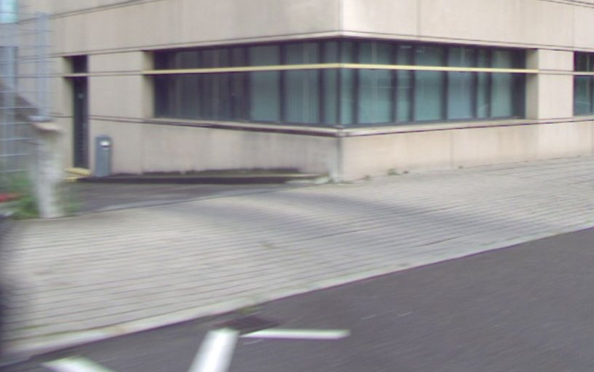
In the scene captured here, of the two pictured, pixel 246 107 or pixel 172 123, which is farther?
pixel 172 123

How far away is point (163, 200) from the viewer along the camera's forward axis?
10.9m

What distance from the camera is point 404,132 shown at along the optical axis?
574 inches

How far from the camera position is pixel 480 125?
16349mm

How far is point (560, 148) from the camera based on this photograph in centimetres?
1891

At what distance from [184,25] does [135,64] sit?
2.47 m

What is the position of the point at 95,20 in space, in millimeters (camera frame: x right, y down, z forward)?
(-5762, -4513, 20076)

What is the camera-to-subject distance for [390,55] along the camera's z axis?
1511 centimetres

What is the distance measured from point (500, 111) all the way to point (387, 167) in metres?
5.18

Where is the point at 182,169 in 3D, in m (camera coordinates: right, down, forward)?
(-2.79, -0.40, 17.44)

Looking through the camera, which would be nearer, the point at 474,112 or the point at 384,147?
the point at 384,147

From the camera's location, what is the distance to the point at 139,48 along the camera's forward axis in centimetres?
1838

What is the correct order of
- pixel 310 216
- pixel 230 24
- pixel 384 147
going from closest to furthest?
pixel 310 216 → pixel 384 147 → pixel 230 24

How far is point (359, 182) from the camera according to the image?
12.7 metres

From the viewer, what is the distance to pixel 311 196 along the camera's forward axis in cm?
1113

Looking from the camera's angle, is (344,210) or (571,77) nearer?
(344,210)

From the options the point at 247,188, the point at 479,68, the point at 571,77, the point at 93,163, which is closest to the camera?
the point at 247,188

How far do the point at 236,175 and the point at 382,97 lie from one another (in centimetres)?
343

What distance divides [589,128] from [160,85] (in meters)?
11.6

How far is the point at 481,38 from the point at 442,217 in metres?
7.74

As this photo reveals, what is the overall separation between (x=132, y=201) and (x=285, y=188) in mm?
2618

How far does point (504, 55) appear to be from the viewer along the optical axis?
18.5 meters

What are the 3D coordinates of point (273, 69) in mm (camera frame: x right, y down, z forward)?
(-531, -2455, 15752)
